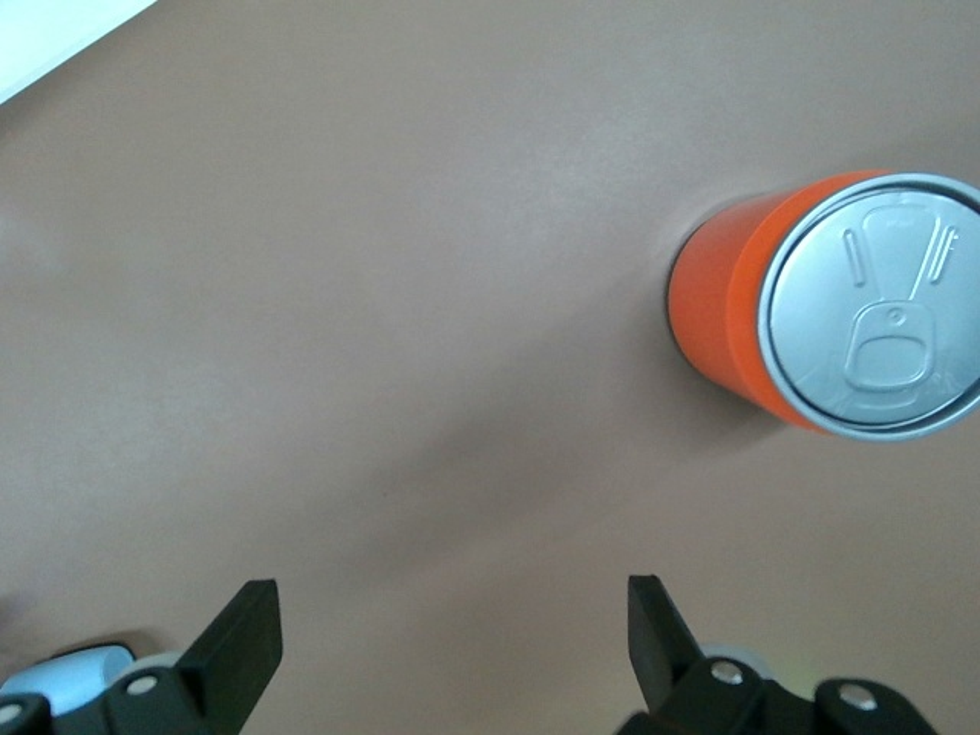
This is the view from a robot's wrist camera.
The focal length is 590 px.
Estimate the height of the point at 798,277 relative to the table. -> It's 6.9 inches up.
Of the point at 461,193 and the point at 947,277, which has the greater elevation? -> It's the point at 947,277.
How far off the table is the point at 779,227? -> Its height is 6.4 inches.
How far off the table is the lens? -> The camera is at 21.9 inches.
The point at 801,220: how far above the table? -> Its height is 6.9 inches.
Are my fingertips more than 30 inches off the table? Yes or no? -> No.
